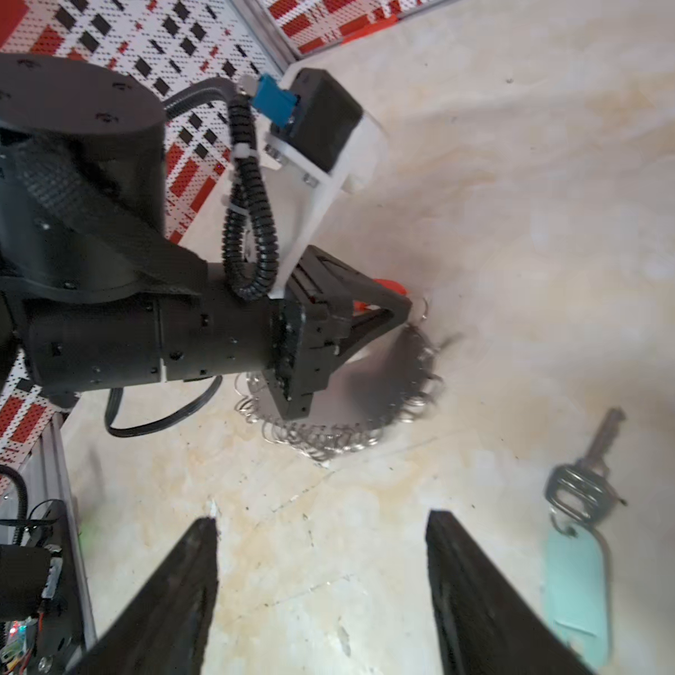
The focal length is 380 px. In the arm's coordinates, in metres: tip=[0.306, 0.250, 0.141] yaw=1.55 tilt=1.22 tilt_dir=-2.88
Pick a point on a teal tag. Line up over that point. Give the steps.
Teal tag: pixel (575, 592)
Where the gripper would land: (484, 590)
Error right in the picture: about 0.037 m
Error up in the picture: about -0.002 m
Picture right, in the arm's axes = (cos(yaw), sin(yaw)) = (cos(1.55), sin(1.55)) = (0.021, 1.000)
Picture up, in the arm's axes = (-sin(yaw), cos(yaw)) = (-1.000, 0.021)
Move = error right * picture right + error up * picture up = 0.037 * (0.021, 1.000) + (-0.002) * (-1.000, 0.021) = (0.003, 0.037) m
Target = tip + move = (0.306, 0.250) + (0.003, 0.037) = (0.309, 0.287) m
Length of the move = sqrt(0.003^2 + 0.037^2) = 0.037 m
Lined up before the move (within 0.02 m)? 0.037 >= 0.02, so no
